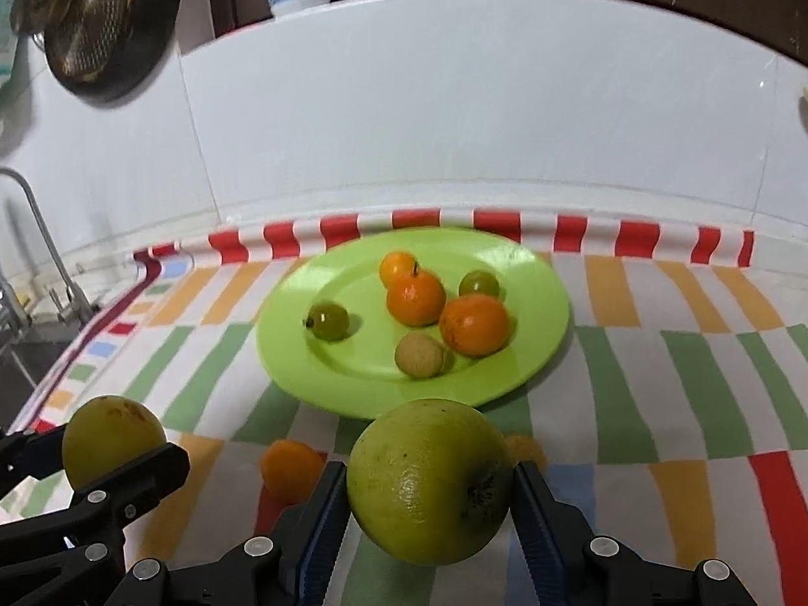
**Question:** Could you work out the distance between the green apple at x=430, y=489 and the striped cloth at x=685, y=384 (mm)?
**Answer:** Approximately 209 mm.

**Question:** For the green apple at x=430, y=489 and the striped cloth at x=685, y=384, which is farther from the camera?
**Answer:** The striped cloth is deeper.

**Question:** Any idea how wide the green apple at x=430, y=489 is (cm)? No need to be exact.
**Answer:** I'd put it at 4 cm.

